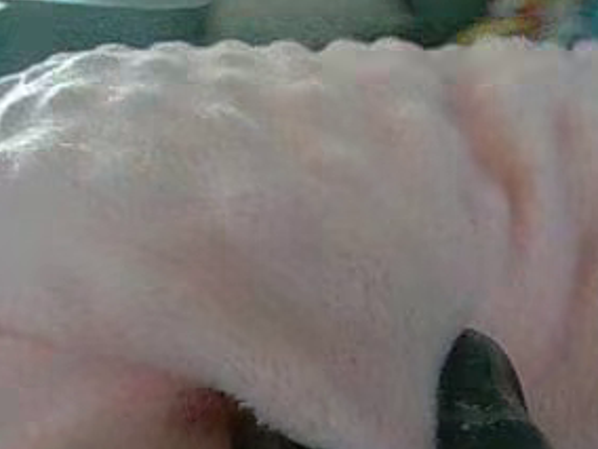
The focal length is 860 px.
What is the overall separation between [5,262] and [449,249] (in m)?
0.051

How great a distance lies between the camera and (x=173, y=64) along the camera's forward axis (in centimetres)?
13.7

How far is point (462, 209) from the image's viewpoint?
106 millimetres

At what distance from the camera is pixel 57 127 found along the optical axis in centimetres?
11.6

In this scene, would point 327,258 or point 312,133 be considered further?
point 312,133

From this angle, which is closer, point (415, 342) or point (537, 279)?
point (415, 342)

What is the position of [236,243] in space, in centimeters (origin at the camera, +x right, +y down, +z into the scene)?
(-0.6, 0.2, 8.6)

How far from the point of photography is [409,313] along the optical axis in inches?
3.19

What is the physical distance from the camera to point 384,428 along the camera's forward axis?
0.068 meters

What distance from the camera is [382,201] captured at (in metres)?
0.096

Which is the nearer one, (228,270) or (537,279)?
(228,270)

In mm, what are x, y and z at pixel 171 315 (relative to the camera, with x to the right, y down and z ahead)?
(-12, 9, 82)

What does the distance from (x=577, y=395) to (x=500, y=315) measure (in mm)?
14

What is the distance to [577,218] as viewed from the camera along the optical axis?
4.59 inches

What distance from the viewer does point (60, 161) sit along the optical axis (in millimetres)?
104

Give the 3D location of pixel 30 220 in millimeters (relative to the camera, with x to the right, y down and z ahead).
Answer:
(-31, 0, 100)

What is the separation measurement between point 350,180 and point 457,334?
23 millimetres

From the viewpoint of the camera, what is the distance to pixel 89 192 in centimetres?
9.7

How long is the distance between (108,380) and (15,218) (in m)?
0.025

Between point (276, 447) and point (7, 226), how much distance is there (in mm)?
49
